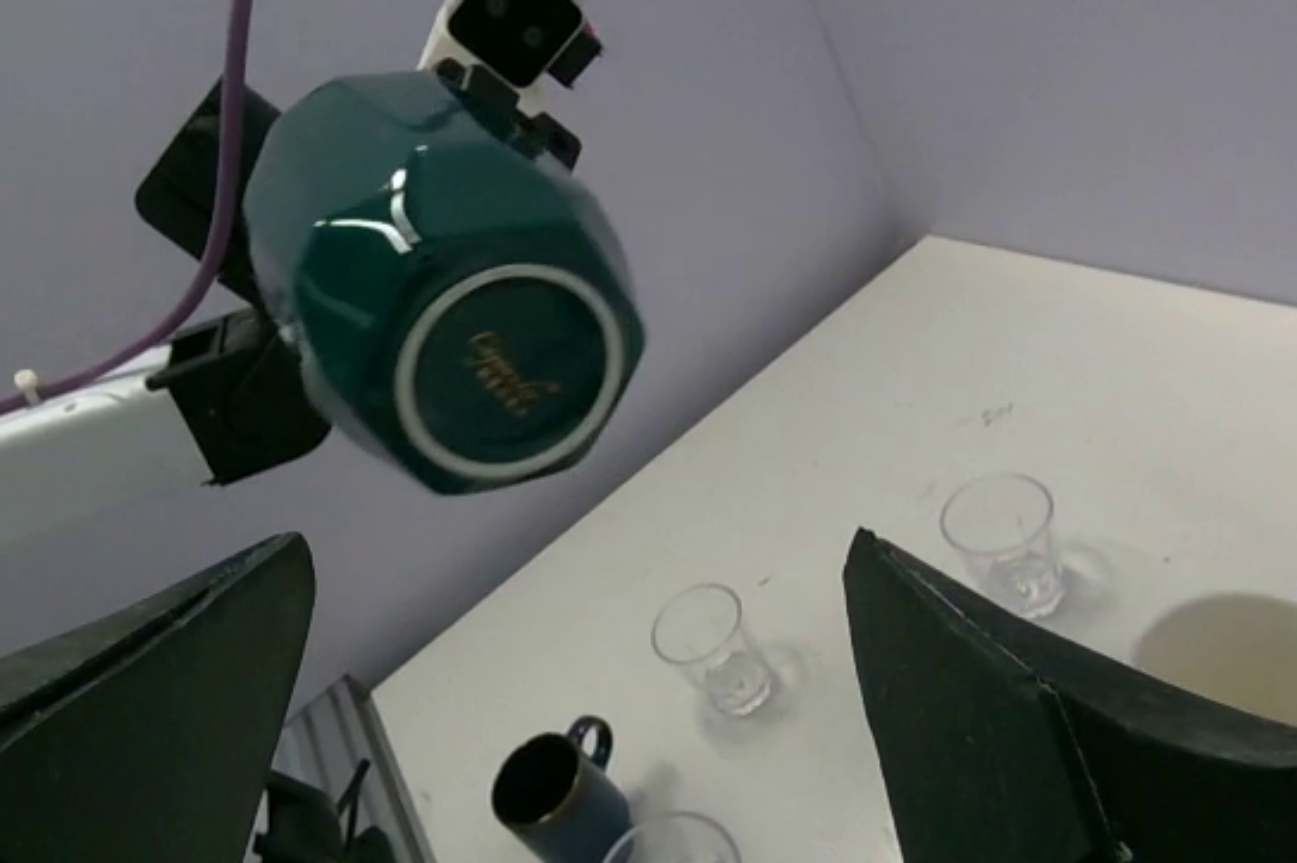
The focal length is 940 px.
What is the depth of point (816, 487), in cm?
75.1
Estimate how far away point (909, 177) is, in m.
0.917
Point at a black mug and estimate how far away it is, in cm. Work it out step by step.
Position in the image: (580, 828)
Opposite edges: (523, 744), (621, 835)
Apparent size = sqrt((621 - 523)**2 + (835 - 744)**2) = 134 px
Real size ~ 8.1 cm
Distance = focal length * real size / apparent size = 940 * 8.1 / 134 = 56.8 cm
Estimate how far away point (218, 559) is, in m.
0.792
